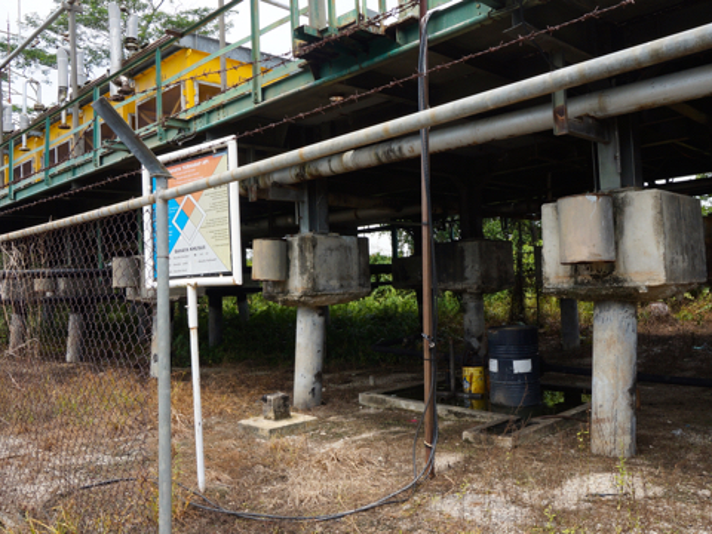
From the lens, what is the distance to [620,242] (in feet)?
18.5

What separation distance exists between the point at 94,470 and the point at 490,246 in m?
7.17

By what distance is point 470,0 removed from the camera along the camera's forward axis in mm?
5521

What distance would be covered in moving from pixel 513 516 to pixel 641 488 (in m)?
1.22

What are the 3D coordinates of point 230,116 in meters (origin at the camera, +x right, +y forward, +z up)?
(-1.64, 8.29, 1.97)

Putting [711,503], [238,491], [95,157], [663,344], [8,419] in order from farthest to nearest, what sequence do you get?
[663,344] → [95,157] → [8,419] → [238,491] → [711,503]

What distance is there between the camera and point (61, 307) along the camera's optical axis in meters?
19.1

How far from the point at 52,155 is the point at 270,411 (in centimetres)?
1147

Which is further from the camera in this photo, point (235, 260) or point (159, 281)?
point (235, 260)

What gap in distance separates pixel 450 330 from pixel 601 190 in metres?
11.2

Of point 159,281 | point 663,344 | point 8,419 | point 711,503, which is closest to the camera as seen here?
point 159,281

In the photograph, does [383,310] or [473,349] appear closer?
[473,349]

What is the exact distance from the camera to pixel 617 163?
5.90m

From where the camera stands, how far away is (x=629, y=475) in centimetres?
526

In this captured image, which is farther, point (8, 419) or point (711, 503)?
point (8, 419)

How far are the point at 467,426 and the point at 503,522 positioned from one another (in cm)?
313

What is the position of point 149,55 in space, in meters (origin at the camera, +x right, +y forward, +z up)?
(-3.04, 9.31, 3.10)

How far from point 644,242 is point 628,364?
1.24 meters

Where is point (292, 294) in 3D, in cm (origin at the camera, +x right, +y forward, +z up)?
(-87, 874, -38)

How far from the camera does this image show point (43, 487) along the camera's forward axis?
5505mm

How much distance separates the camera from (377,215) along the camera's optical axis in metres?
13.6

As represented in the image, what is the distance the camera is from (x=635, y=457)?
590 centimetres

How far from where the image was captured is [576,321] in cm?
1422
